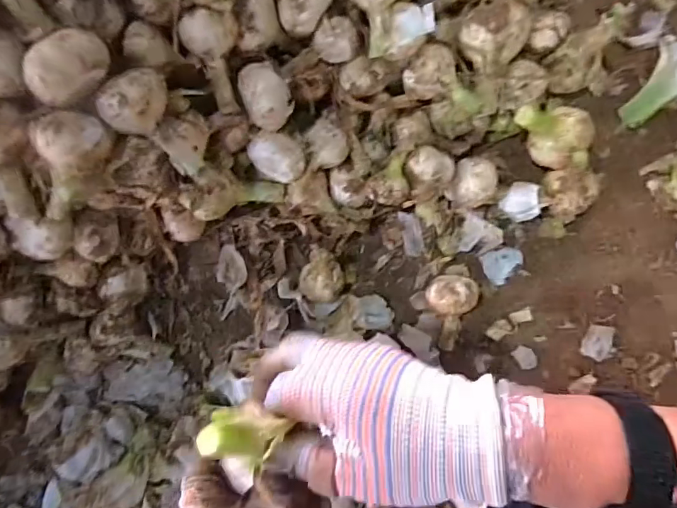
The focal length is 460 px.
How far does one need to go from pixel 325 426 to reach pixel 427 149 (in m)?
0.328

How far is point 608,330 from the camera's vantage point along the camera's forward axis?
1.692 ft

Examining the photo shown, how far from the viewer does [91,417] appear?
0.528 meters

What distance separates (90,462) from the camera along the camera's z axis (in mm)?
511

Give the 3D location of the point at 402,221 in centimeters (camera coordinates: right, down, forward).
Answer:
(7.2, -3.7, 53.5)

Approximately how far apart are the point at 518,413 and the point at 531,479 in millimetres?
30

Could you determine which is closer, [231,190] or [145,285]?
[231,190]

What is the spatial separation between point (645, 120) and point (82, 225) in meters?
0.591

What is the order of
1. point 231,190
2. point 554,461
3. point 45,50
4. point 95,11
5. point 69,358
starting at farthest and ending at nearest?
point 69,358 > point 231,190 > point 95,11 > point 45,50 > point 554,461

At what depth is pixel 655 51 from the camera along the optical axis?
51.1 cm

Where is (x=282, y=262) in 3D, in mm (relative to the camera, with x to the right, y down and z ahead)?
(-64, 10, 526)

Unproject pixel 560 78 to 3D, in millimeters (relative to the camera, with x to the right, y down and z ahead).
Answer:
(230, -183, 491)

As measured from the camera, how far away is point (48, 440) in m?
0.531

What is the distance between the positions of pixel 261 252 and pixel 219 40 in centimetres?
22.8

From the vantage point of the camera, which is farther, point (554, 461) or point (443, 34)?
point (443, 34)

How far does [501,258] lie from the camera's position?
52.7cm

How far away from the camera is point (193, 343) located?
1.788ft

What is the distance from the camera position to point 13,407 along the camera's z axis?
539 mm

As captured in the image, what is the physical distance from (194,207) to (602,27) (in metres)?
0.422

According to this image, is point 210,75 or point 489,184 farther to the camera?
point 489,184

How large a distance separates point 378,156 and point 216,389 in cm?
31.2

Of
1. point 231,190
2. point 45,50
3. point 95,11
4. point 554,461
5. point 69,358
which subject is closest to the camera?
point 554,461

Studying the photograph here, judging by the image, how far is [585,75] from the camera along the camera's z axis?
49.3 centimetres
